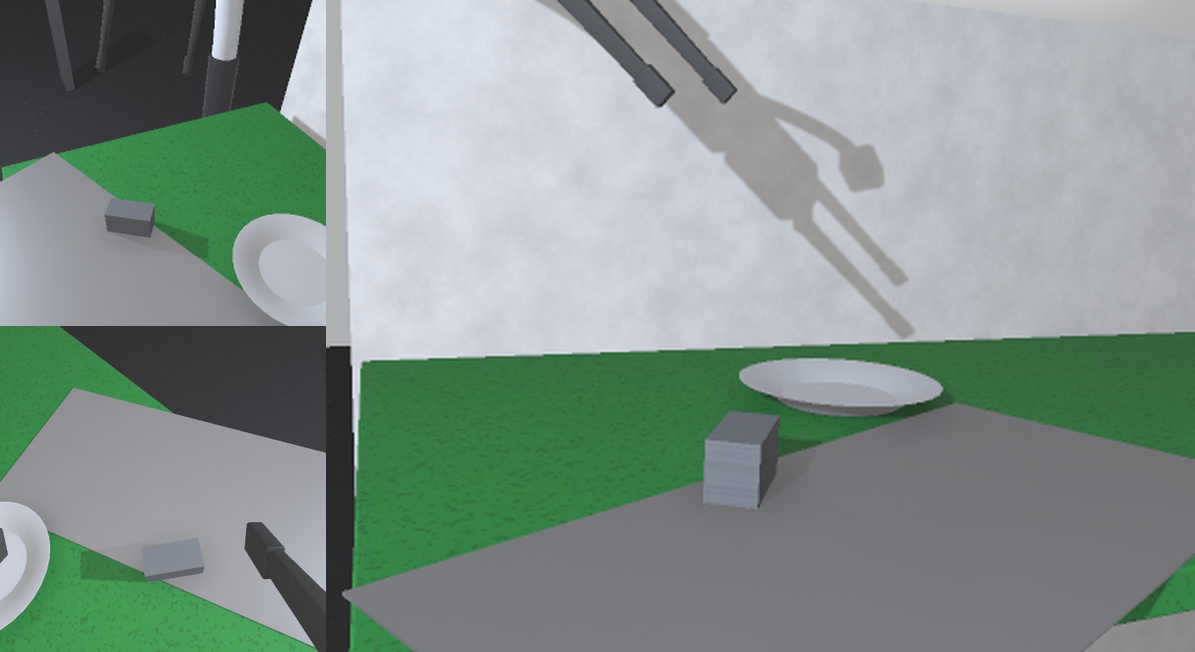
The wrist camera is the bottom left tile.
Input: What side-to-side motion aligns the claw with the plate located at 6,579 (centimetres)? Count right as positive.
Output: -19.0
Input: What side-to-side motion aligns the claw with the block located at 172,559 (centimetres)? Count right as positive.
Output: 3.3
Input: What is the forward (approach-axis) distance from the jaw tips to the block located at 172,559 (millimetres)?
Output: 172
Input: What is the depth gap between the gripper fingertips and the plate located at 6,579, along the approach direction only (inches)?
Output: 8.2
